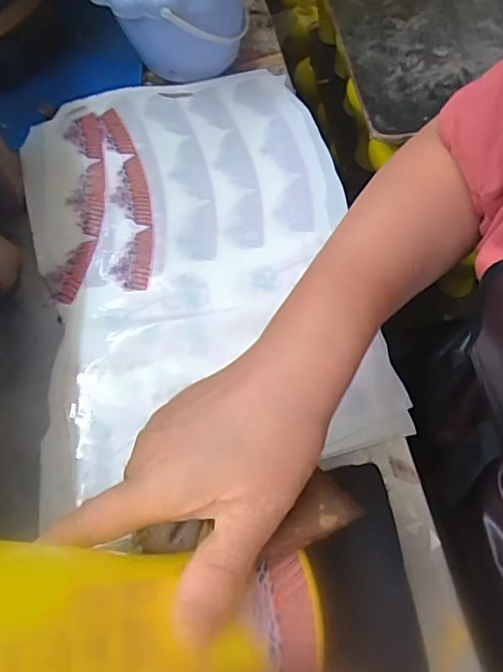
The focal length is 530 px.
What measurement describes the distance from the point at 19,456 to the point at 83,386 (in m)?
0.061

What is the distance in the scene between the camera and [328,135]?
0.971m

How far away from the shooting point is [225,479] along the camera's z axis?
0.241 meters

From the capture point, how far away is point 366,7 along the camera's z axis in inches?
28.56

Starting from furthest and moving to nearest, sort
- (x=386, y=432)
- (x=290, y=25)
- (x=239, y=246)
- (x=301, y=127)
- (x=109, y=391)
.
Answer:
(x=290, y=25)
(x=301, y=127)
(x=239, y=246)
(x=109, y=391)
(x=386, y=432)

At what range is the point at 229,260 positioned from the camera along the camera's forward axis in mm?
454

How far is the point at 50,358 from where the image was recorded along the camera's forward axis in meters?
0.438

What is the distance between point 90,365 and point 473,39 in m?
0.643

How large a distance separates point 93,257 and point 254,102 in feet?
0.765

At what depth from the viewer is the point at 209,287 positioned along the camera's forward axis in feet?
1.456

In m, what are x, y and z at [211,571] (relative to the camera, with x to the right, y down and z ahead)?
(-0.014, 0.091, 0.228)

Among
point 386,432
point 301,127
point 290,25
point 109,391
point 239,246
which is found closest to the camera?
point 386,432

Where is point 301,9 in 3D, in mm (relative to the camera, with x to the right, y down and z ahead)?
(125, -840, 1280)

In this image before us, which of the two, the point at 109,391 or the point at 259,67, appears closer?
the point at 109,391

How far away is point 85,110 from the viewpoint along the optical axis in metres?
0.540

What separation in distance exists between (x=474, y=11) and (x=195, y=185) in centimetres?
53.2

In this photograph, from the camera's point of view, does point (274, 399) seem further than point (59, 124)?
No

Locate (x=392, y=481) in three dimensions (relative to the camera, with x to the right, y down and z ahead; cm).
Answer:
(9.8, 9.9, 37.3)

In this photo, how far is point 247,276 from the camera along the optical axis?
17.53 inches

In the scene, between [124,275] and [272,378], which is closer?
[272,378]

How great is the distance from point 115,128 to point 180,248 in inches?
6.26

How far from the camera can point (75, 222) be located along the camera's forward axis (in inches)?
19.46

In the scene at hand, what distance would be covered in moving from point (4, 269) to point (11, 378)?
85 mm
